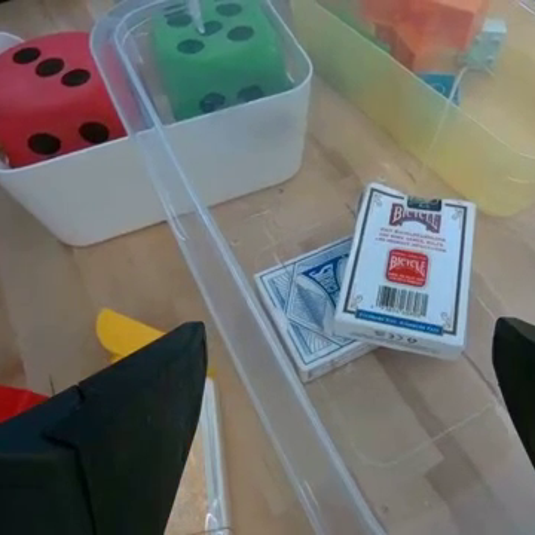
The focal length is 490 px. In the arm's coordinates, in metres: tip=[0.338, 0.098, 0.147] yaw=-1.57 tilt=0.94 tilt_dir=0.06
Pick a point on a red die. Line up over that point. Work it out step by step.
Red die: pixel (43, 97)
Where the gripper would land: (361, 476)
Offset right in the picture ≈ -0.172 m
Offset up in the picture ≈ 0.186 m
Picture right, in the arm's axes = (cos(yaw), sin(yaw)) = (cos(-1.57), sin(-1.57)) = (0.001, -1.000)
Picture up, in the arm's axes = (-sin(yaw), cos(yaw)) = (1.000, 0.001)
Move = offset right × picture right + offset up × picture up = -0.172 × (0.001, -1.000) + 0.186 × (1.000, 0.001) = (0.186, 0.172) m
Goal = tip + move = (0.338, 0.098) + (0.186, 0.172) = (0.524, 0.270) m
Distance to move = √(0.186² + 0.172²) = 0.253 m
Lined up before moving (within 0.02 m)? 0.253 ≥ 0.02, so no
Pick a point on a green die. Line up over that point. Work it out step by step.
Green die: pixel (214, 43)
Where the gripper would land: (361, 476)
Offset right in the picture ≈ -0.080 m
Offset up in the picture ≈ 0.235 m
Picture right, in the arm's axes = (cos(yaw), sin(yaw)) = (cos(-1.57), sin(-1.57)) = (0.001, -1.000)
Picture up, in the arm's axes = (-sin(yaw), cos(yaw)) = (1.000, 0.001)
Move = offset right × picture right + offset up × picture up = -0.080 × (0.001, -1.000) + 0.235 × (1.000, 0.001) = (0.235, 0.080) m
Goal = tip + move = (0.338, 0.098) + (0.235, 0.080) = (0.573, 0.178) m
Distance to move = √(0.235² + 0.080²) = 0.248 m
Lined up before moving (within 0.02 m)? 0.248 ≥ 0.02, so no
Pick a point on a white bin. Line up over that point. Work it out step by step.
White bin: pixel (125, 208)
Where the gripper would land: (361, 476)
Offset right in the picture ≈ -0.140 m
Offset up in the picture ≈ 0.151 m
Picture right, in the arm's axes = (cos(yaw), sin(yaw)) = (cos(-1.57), sin(-1.57)) = (0.001, -1.000)
Picture up, in the arm's axes = (-sin(yaw), cos(yaw)) = (1.000, 0.001)
Move = offset right × picture right + offset up × picture up = -0.140 × (0.001, -1.000) + 0.151 × (1.000, 0.001) = (0.151, 0.140) m
Goal = tip + move = (0.338, 0.098) + (0.151, 0.140) = (0.489, 0.238) m
Distance to move = √(0.151² + 0.140²) = 0.206 m
Lined up before moving (within 0.02 m)? 0.206 ≥ 0.02, so no
